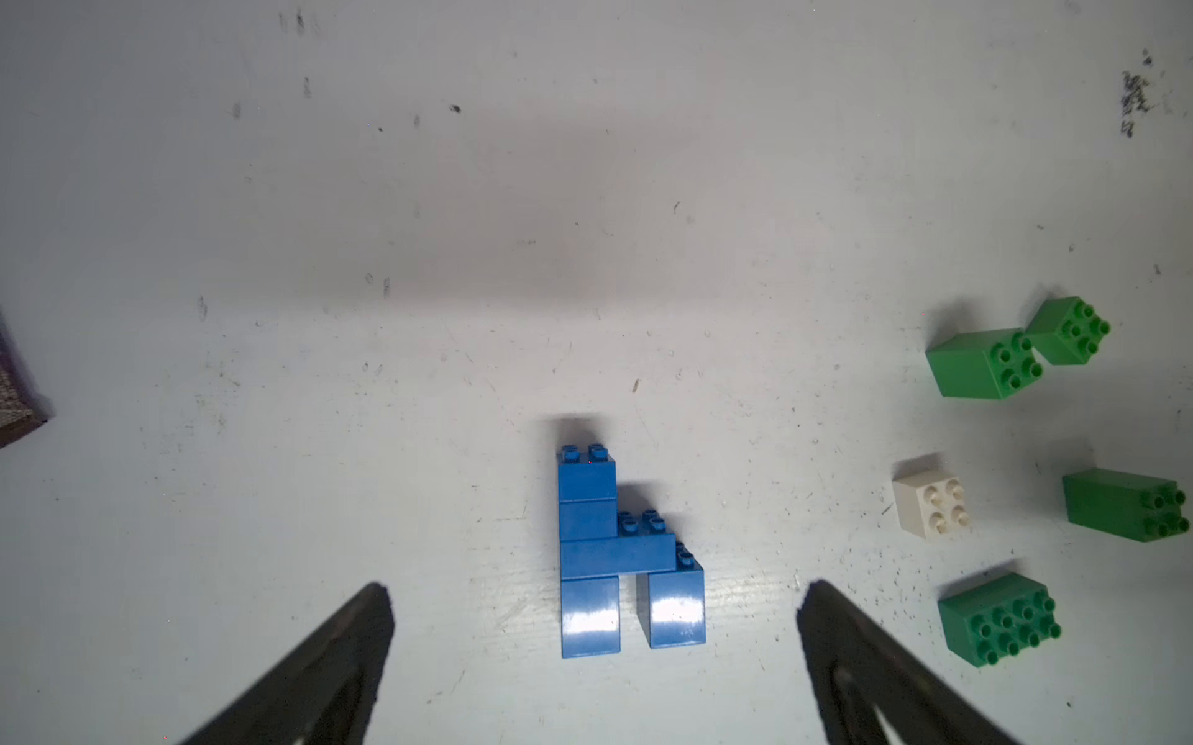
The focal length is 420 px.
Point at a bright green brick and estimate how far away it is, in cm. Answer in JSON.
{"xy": [996, 619], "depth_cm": 26.7}
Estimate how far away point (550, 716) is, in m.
0.250
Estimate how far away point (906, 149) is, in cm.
29.2
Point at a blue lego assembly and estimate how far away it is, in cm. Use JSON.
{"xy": [668, 593], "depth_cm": 22.8}
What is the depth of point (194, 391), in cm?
23.2
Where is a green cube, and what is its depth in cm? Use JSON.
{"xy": [983, 365], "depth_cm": 25.4}
